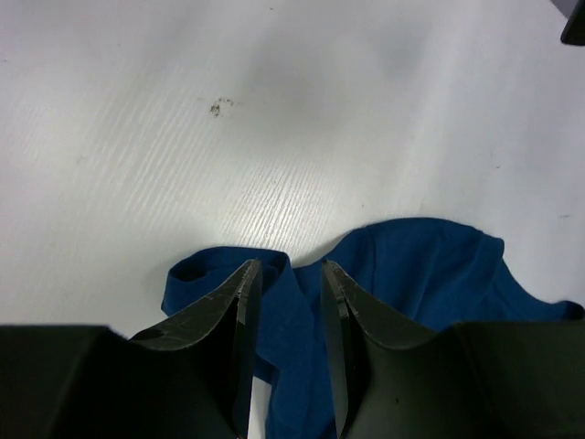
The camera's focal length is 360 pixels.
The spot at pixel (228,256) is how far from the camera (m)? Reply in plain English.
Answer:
The spot at pixel (228,256) has a depth from the camera of 0.24 m.
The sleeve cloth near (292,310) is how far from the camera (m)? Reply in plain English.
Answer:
The sleeve cloth near (292,310) has a depth from the camera of 0.25 m.
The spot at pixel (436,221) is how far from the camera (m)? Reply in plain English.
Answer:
The spot at pixel (436,221) has a depth from the camera of 0.31 m.
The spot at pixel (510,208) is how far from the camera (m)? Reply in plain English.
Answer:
The spot at pixel (510,208) has a depth from the camera of 0.35 m.
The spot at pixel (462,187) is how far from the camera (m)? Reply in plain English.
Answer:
The spot at pixel (462,187) has a depth from the camera of 0.32 m.
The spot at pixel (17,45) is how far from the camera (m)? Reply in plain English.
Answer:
The spot at pixel (17,45) has a depth from the camera of 0.19 m.
